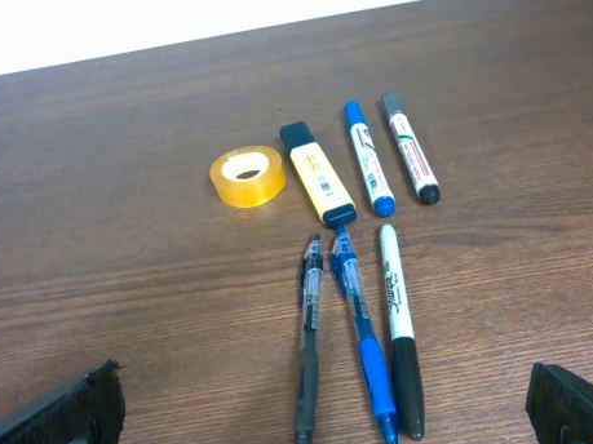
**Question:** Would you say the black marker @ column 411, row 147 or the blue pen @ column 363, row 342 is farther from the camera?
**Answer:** black marker

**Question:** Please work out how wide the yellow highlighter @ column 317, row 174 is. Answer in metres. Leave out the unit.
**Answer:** 0.026

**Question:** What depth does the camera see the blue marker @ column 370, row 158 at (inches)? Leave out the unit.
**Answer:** 12.6

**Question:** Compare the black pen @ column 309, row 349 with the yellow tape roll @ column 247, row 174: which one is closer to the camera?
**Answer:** black pen

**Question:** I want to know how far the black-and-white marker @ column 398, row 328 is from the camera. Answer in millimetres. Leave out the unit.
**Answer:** 229

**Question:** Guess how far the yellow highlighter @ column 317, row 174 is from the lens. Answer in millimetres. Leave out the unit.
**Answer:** 314

